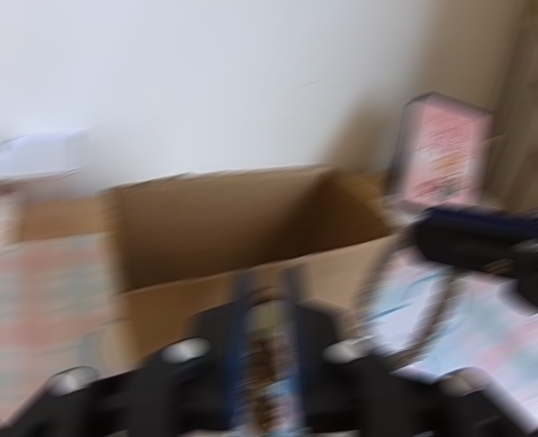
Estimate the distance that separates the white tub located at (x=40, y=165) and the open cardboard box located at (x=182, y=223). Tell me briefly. Close to 17 centimeters.
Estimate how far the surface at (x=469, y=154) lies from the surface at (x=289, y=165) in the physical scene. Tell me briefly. approx 26 centimeters
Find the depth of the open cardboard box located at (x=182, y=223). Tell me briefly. It's 26 centimeters away.
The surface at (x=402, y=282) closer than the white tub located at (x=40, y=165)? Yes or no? No
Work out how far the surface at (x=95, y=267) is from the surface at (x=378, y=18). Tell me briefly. Just about 47 centimeters.
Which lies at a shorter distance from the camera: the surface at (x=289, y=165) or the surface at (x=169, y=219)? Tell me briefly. The surface at (x=169, y=219) is in front.
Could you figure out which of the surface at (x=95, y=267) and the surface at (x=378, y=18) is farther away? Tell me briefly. The surface at (x=378, y=18), by depth.
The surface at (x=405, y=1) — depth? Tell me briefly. Close to 44 centimeters.
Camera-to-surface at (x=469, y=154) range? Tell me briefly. Its depth is about 45 centimeters.
